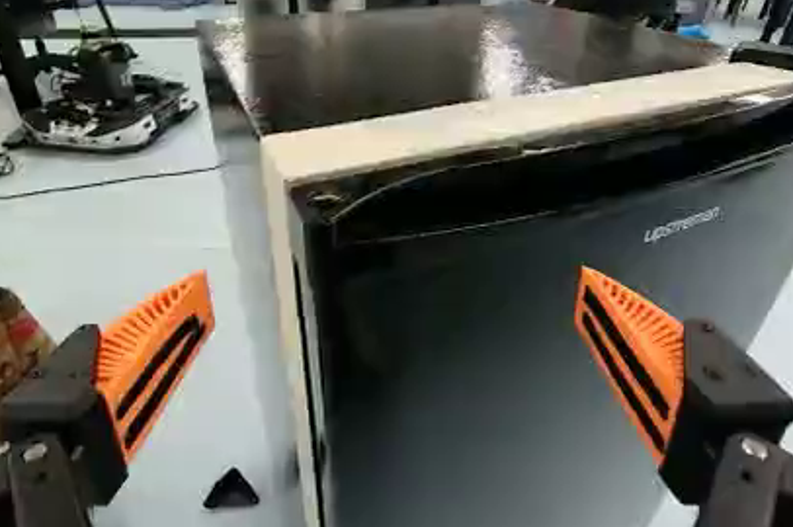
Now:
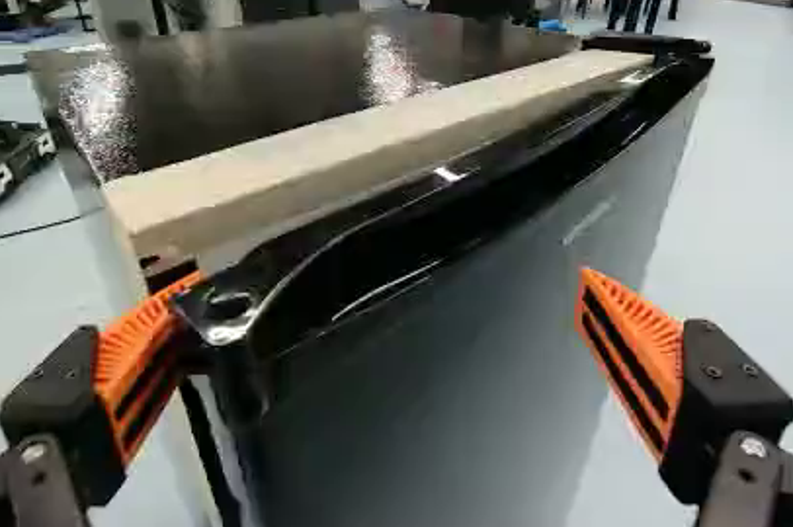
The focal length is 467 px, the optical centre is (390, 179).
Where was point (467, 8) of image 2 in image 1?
[598, 6]
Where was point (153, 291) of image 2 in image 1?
moved
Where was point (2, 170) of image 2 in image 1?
[149, 120]
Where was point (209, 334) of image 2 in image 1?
moved
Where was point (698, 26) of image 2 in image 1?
out of view
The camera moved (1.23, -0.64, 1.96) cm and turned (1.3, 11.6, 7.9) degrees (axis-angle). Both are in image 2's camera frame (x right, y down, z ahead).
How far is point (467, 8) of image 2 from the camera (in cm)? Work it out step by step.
In image 1: (598, 6)
Lens distortion: small
Corrected for the turn = (598, 6) rotated by (-1.3, -11.6, -7.9) degrees = (469, 9)
Shift in x = 469 - 467 = 2 px, too small to triangulate
Depth ≈ 194.0 cm
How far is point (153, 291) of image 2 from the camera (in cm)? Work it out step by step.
In image 1: it moved, so can't triangulate
Depth ≈ 17.5 cm
